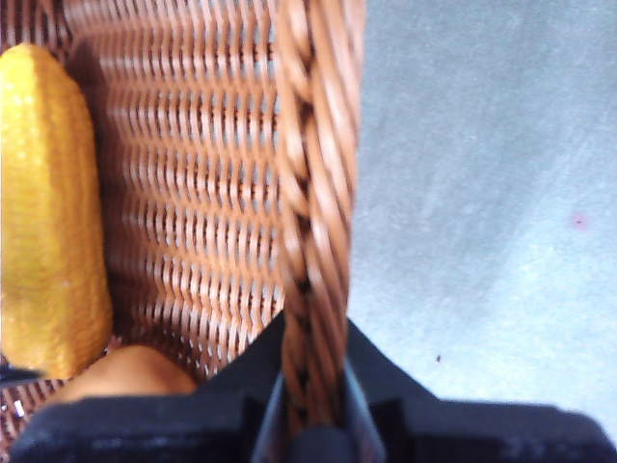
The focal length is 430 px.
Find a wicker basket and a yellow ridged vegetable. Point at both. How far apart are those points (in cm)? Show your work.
Wicker basket: pixel (202, 144), depth ≈ 17.9 cm
Yellow ridged vegetable: pixel (56, 306), depth ≈ 18.7 cm
Difference in the image plane ≈ 9.4 cm
Depth difference = 18.7 - 17.9 = 0.8 cm
Distance = √(difference in the image plane² + depth difference²) = √(9.4² + 0.8²) = 9.4 cm
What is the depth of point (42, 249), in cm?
18.3
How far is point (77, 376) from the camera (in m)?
0.184
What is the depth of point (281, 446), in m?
0.096
